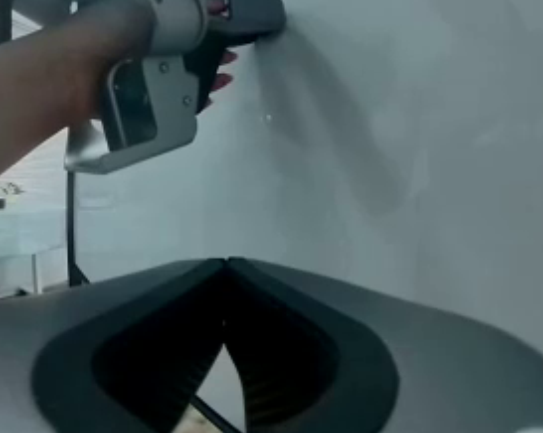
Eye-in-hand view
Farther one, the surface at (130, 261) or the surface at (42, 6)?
That's the surface at (130, 261).
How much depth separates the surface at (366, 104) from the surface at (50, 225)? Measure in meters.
Just about 1.728 m.
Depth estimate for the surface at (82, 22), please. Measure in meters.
0.109 m.
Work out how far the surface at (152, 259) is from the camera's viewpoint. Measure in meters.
About 0.431 m.
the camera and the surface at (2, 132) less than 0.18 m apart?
Yep
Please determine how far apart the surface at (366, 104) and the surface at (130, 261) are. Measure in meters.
Looks like 0.461 m.
